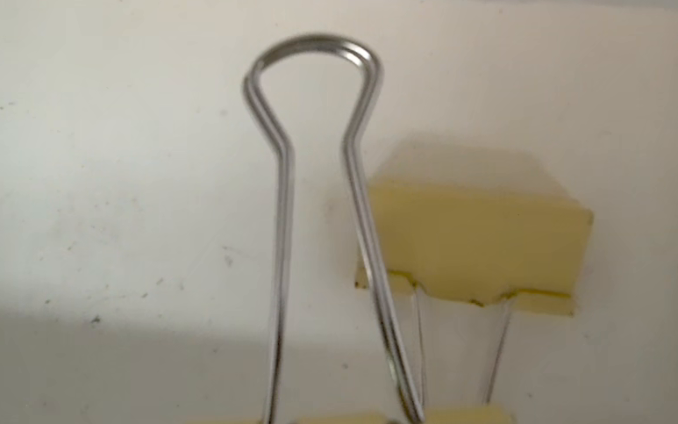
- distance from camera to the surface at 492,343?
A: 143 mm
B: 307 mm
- A: 143 mm
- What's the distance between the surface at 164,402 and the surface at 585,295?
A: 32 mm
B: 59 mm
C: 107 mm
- C: 107 mm
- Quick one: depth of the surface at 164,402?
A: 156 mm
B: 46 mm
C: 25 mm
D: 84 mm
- A: 156 mm
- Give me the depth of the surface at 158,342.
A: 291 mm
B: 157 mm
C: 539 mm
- B: 157 mm
